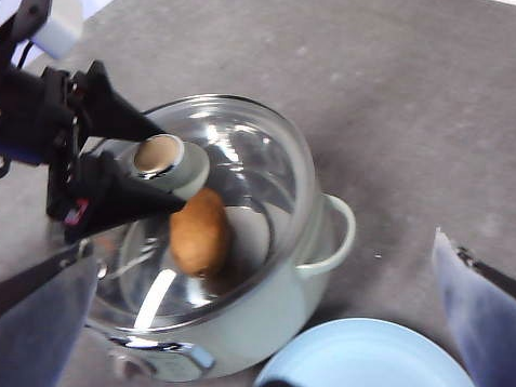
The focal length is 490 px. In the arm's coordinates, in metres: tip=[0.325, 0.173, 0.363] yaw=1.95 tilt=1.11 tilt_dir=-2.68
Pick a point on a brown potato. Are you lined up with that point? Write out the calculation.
Brown potato: pixel (199, 232)
Spot straight below the gripper: below the image
Gap right in the image ≈ -0.099 m
Gap up in the image ≈ 0.170 m
Image right, in the arm's axes = (cos(yaw), sin(yaw)) = (cos(1.95), sin(1.95)) = (-0.370, 0.929)
Image up, in the arm's axes = (-sin(yaw), cos(yaw)) = (-0.929, -0.370)
Move = gap right × image right + gap up × image up = -0.099 × (-0.370, 0.929) + 0.170 × (-0.929, -0.370) = (-0.121, -0.155) m
New position = tip + move = (0.325, 0.173) + (-0.121, -0.155) = (0.204, 0.018) m
Length of the move = √((-0.121)² + (-0.155)²) = 0.197 m
Lined up (within 0.02 m)? 0.197 ≥ 0.02, so no
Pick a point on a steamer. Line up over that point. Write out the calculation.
Steamer: pixel (272, 303)
Spot straight below the gripper: below the image
Gap right in the image ≈ -0.037 m
Gap up in the image ≈ 0.103 m
Image right, in the arm's axes = (cos(yaw), sin(yaw)) = (cos(1.95), sin(1.95)) = (-0.370, 0.929)
Image up, in the arm's axes = (-sin(yaw), cos(yaw)) = (-0.929, -0.370)
Move = gap right × image right + gap up × image up = -0.037 × (-0.370, 0.929) + 0.103 × (-0.929, -0.370) = (-0.082, -0.072) m
New position = tip + move = (0.325, 0.173) + (-0.082, -0.072) = (0.243, 0.101) m
Length of the move = √((-0.082)² + (-0.072)²) = 0.109 m
Lined up before the move (within 0.02 m)? 0.109 ≥ 0.02, so no
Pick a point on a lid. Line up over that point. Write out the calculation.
Lid: pixel (249, 156)
Spot straight below the gripper: below the image
Gap right in the image ≈ -0.061 m
Gap up in the image ≈ 0.270 m
Image right, in the arm's axes = (cos(yaw), sin(yaw)) = (cos(1.95), sin(1.95)) = (-0.370, 0.929)
Image up, in the arm's axes = (-sin(yaw), cos(yaw)) = (-0.929, -0.370)
Move = gap right × image right + gap up × image up = -0.061 × (-0.370, 0.929) + 0.270 × (-0.929, -0.370) = (-0.228, -0.157) m
New position = tip + move = (0.325, 0.173) + (-0.228, -0.157) = (0.097, 0.016) m
Length of the move = √((-0.228)² + (-0.157)²) = 0.277 m
Lined up before the move (within 0.02 m)? 0.277 ≥ 0.02, so no
